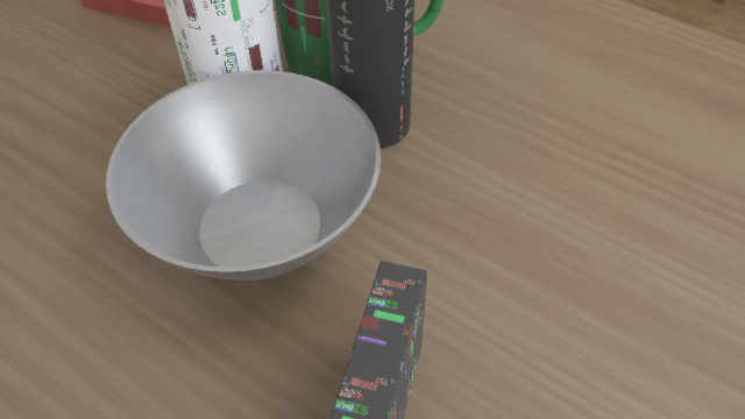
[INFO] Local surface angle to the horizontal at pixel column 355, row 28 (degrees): 90
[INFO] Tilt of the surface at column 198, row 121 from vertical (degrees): 29
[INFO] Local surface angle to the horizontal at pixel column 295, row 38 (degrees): 88
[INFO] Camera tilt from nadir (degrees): 39
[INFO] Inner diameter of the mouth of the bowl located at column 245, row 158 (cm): 15
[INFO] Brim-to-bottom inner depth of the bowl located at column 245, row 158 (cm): 6
